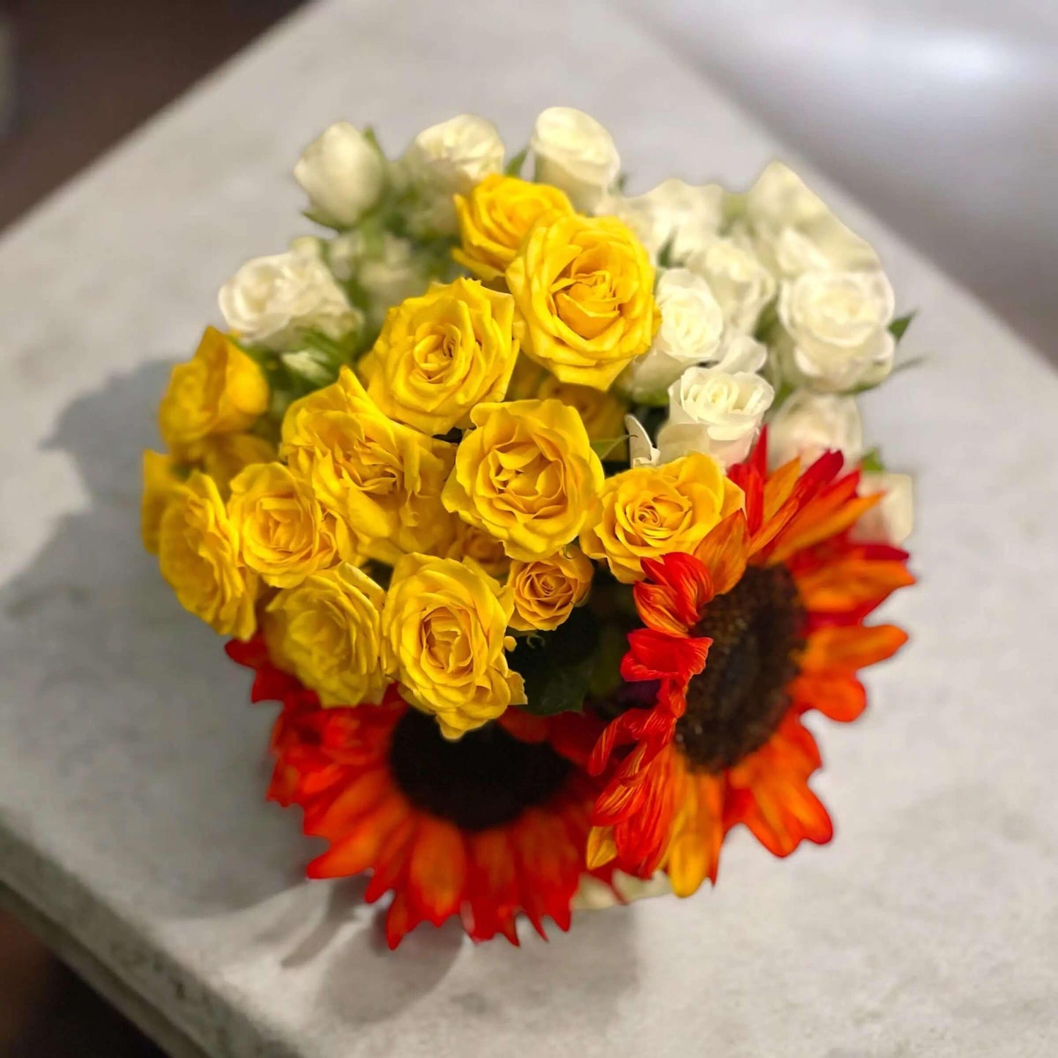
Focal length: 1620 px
**Do you know how wide the yellow rose cluster is? [inches] Reply in plain English.**
Measured across, the yellow rose cluster comes to 5.9 inches.

**The yellow spray rose seen at <370, 471>, length end to end? [inches] Reply in plain English.**
End to end, the yellow spray rose seen at <370, 471> spans about 2.2 inches.

**Camera distance of the yellow rose cluster? [inches] Reply in plain English.**
Relative to the camera, the yellow rose cluster sits at a depth of 17.3 inches.

**Determine the length of the sunflower dark center seen at <742, 670>. [inches] Reply in plain English.**
The physical length of the sunflower dark center seen at <742, 670> comes to roughly 2.6 inches.

**Please estimate the real-world length of the orange sunflower seen at <743, 676>, taking its longest visible dimension. [inches] Reply in plain English.**
At full length, the orange sunflower seen at <743, 676> measures close to 5.4 inches.

